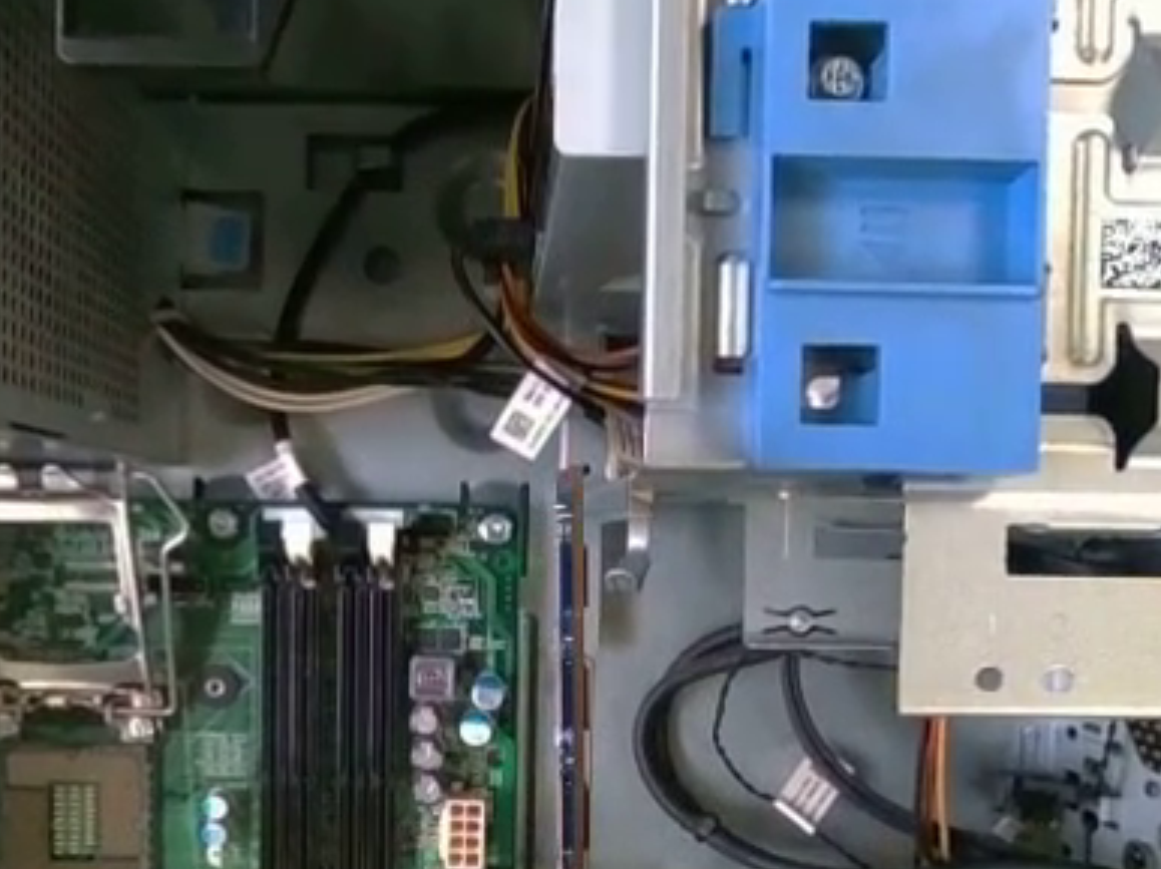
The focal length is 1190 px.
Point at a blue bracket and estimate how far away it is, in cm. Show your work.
Pixel: (885, 64)
Endpoints: (760, 162), (1045, 169)
Span in pixels = sqrt((1045 - 760)^2 + (169 - 162)^2) = 285 px
Actual span: about 3.9 cm
Depth = focal length * actual span / span in pixels = 1190 * 3.9 / 285 = 16.3 cm
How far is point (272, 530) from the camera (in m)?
0.308
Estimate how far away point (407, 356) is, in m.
0.314
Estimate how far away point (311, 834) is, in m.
0.311
